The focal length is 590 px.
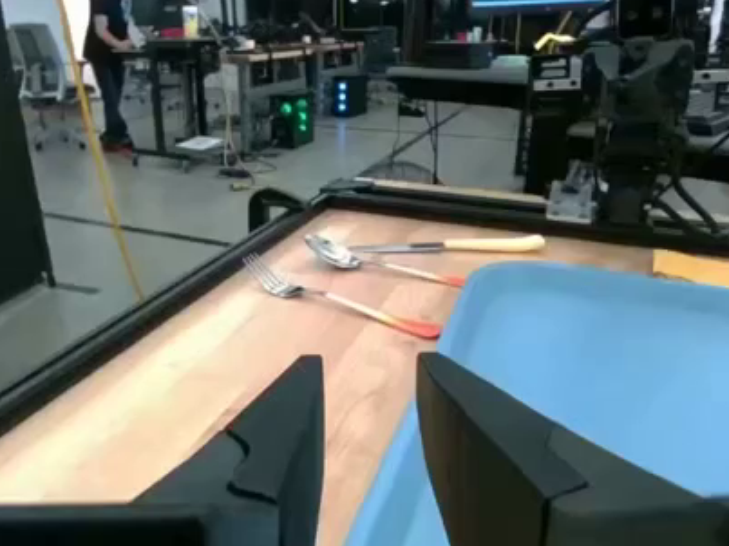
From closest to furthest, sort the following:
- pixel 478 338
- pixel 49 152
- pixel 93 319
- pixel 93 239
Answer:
pixel 478 338 < pixel 93 319 < pixel 93 239 < pixel 49 152

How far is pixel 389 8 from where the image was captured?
4.471 metres

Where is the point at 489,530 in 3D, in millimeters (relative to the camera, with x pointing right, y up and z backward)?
(16, -32, -75)

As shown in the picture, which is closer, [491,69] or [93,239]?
[491,69]

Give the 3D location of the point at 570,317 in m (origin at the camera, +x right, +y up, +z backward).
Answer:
(0.175, -0.038, -0.518)

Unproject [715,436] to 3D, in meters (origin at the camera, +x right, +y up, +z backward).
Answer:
(0.217, -0.102, -0.383)

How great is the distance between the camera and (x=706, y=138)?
0.920 metres

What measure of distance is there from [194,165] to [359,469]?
3.621 m

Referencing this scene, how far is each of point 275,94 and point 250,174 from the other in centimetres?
65.6

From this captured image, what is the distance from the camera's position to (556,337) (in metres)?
0.486

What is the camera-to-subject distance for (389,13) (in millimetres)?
4488

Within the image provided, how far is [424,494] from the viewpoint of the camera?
32.4 centimetres

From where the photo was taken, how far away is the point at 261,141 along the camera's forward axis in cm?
379.2

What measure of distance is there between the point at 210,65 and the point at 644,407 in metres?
3.802

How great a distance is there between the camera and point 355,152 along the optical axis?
371.3 cm

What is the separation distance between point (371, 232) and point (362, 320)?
22.1 cm

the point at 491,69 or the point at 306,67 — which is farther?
the point at 306,67

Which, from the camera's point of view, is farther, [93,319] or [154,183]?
[154,183]

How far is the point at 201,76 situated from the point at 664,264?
144.17 inches

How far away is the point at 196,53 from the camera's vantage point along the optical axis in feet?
11.904

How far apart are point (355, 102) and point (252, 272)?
167.85 inches

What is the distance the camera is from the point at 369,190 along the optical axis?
81.2cm

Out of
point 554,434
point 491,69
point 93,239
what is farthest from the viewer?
point 93,239
